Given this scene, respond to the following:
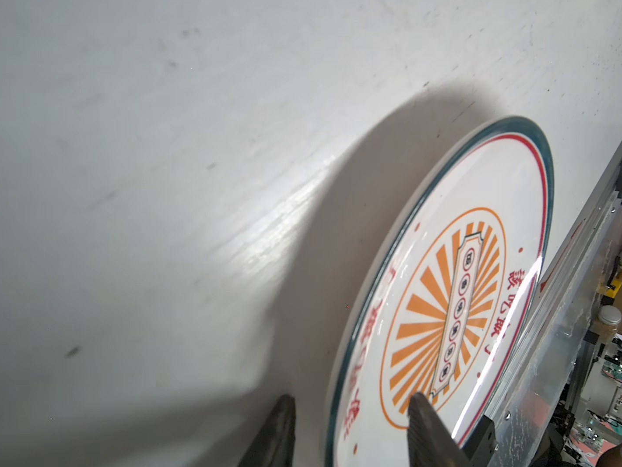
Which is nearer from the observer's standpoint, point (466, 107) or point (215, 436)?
point (215, 436)

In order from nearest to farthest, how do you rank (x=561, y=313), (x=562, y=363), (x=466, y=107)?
(x=466, y=107) < (x=561, y=313) < (x=562, y=363)

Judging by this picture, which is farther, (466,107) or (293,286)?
(466,107)

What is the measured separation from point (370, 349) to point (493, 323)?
130mm

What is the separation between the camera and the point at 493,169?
0.12 meters

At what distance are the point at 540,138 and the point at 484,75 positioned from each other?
0.125ft

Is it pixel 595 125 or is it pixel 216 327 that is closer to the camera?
pixel 216 327

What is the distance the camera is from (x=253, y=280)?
0.07 meters

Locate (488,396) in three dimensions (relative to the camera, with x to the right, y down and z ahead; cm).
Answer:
(13.5, 11.6, 20.8)

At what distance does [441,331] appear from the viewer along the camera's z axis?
13.8 centimetres

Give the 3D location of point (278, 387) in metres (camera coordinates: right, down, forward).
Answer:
(-0.009, 0.043, 0.091)

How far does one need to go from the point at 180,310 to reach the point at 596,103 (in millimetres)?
335

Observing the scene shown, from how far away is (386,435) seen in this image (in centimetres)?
13.0

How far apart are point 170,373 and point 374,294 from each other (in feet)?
0.17

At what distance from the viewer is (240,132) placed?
62mm

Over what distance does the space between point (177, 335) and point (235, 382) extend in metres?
0.02

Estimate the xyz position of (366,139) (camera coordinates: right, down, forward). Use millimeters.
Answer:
(16, -24, 81)

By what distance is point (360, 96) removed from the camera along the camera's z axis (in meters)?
0.08

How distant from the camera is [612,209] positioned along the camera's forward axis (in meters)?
0.40

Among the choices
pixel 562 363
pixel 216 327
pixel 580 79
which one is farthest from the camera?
pixel 562 363

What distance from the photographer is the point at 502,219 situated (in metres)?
0.14

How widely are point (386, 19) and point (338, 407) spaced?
0.10m

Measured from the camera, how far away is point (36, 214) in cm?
5.0
